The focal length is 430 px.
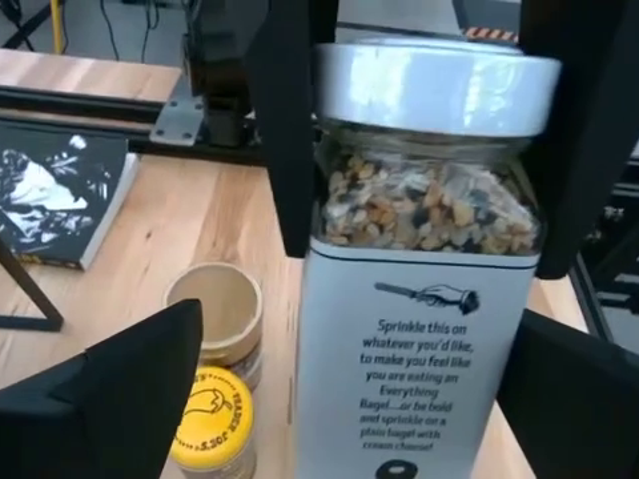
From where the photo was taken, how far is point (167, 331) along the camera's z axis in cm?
8.4

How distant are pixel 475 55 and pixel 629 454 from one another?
6.1 cm

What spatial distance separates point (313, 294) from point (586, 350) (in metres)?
0.048

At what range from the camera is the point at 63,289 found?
360 millimetres

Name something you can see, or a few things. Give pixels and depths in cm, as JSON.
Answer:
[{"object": "white-lidded jar", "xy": [434, 253], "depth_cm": 7.3}, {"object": "yellow-lidded jar", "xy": [208, 417], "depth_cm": 20.7}, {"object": "tan-lidded jar", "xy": [218, 308], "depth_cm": 24.6}]

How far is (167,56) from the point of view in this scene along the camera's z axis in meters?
1.997

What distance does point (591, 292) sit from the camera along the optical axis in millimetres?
423

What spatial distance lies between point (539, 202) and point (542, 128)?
1.4 cm

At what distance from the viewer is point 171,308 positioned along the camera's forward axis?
9.5 cm

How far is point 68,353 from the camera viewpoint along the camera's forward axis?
32.7 centimetres

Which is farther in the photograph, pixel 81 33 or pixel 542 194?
pixel 81 33

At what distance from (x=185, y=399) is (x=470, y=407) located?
0.062 m

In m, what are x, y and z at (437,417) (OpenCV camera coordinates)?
(0.024, 0.036, 0.088)

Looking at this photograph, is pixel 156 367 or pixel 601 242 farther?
pixel 601 242

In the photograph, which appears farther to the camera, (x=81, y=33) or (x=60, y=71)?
(x=81, y=33)

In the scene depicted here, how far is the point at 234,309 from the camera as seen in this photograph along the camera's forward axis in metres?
0.247

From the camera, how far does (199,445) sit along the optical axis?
0.200 m

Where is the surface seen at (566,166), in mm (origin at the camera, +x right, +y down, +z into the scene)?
(42, -12, 75)
